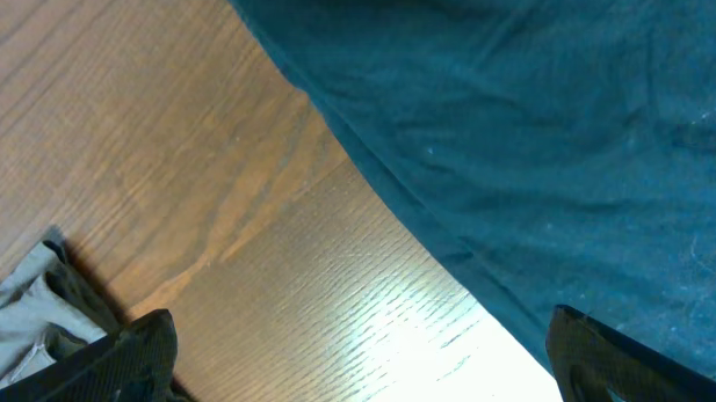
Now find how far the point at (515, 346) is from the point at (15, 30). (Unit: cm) 43.4 cm.
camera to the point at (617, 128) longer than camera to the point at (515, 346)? No.
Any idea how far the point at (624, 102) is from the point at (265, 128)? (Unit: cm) 22.2 cm.
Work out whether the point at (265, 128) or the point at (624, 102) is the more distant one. The point at (265, 128).
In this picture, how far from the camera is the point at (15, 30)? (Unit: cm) 28.5 cm.
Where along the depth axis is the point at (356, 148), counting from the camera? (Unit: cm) 24.7 cm.
